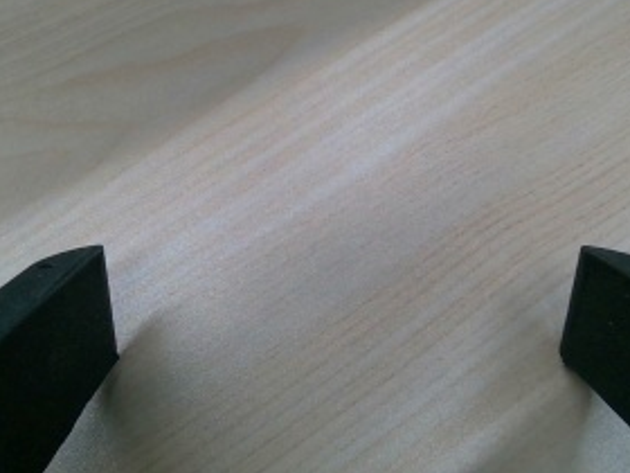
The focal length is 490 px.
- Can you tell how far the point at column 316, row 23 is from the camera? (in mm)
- Approx. 206 mm.
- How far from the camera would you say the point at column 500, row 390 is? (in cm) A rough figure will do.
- Approx. 13 cm.
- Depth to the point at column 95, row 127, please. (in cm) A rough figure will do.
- Approx. 18 cm.
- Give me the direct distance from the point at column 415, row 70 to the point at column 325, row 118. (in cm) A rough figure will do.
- Approx. 4 cm.
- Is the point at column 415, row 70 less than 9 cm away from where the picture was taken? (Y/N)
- N.
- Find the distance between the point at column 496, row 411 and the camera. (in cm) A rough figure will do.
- Approx. 13 cm.
